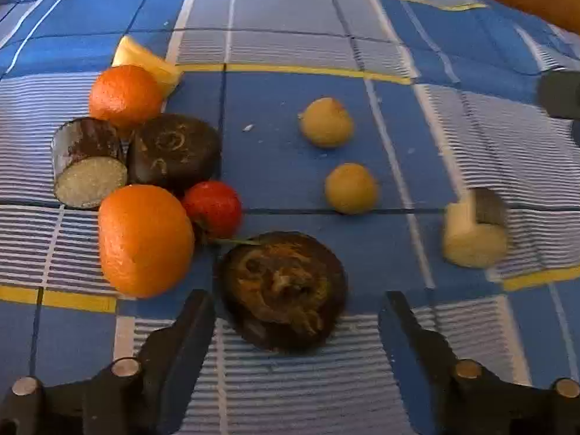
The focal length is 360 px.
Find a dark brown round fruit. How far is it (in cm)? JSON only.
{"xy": [283, 287], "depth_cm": 12.1}
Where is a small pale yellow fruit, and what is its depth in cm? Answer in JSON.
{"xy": [351, 189], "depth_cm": 16.1}
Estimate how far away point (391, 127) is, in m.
0.211
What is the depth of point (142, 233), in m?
0.113
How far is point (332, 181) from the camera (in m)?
0.163
